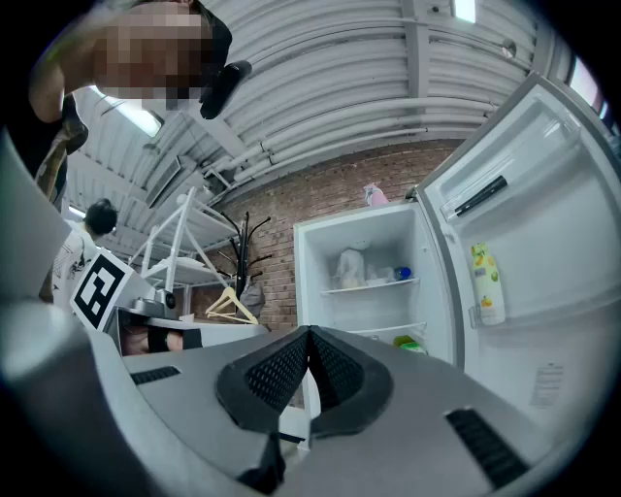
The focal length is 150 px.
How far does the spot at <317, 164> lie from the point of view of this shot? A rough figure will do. approx. 1.4 meters
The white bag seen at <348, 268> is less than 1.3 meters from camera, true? yep
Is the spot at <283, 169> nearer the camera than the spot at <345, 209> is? nope
